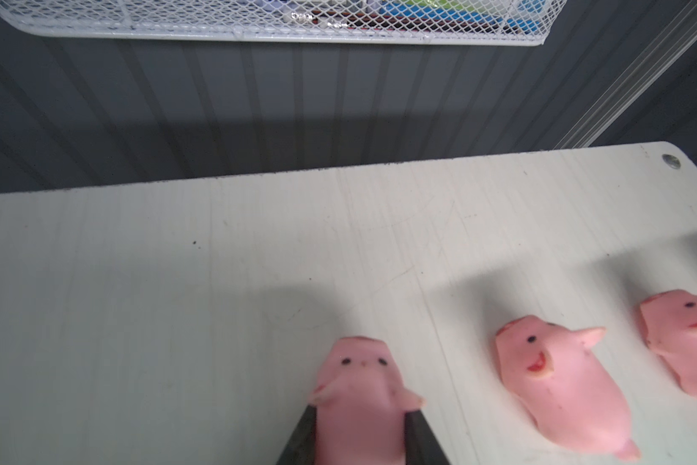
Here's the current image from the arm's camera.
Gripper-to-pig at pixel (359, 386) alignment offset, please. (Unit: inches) 0.0in right; 0.8in up
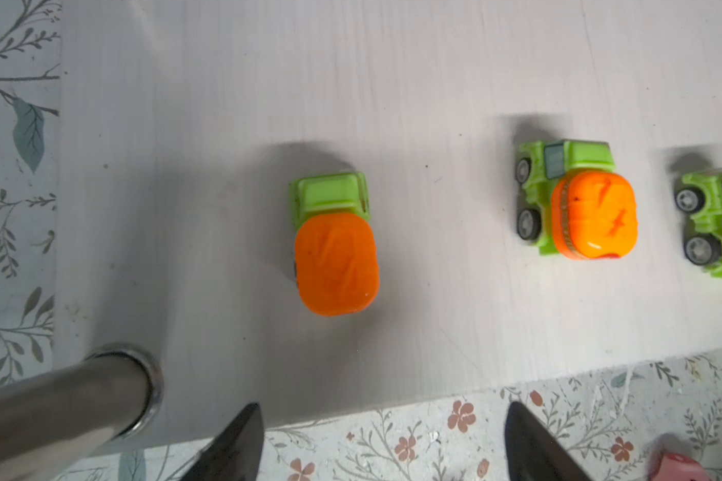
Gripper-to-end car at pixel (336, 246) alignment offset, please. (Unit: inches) 0.5in left; 1.3in up
